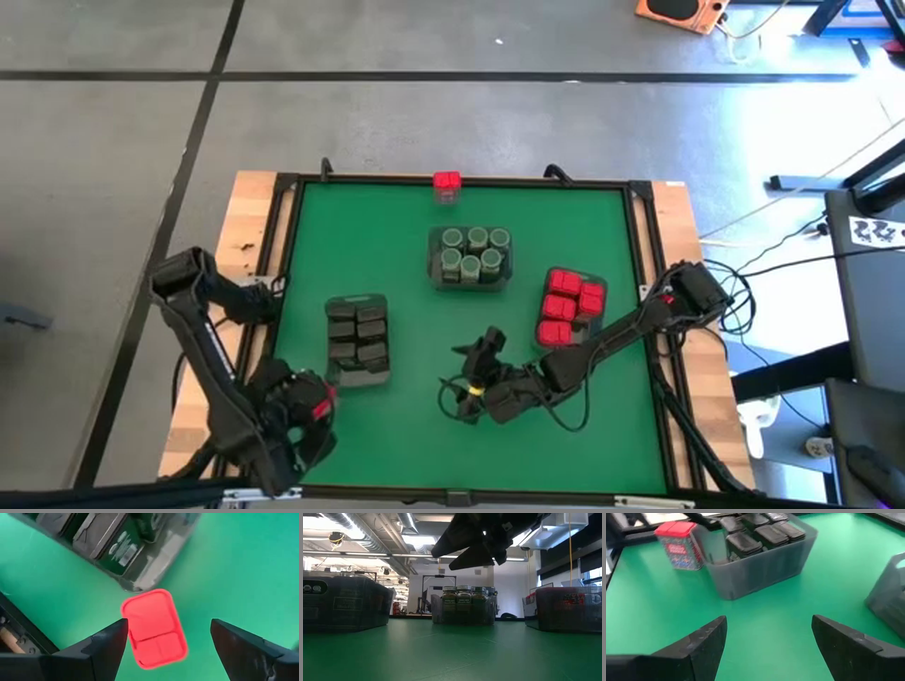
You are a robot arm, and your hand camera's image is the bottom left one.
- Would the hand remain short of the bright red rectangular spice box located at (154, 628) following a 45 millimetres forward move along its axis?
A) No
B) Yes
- A
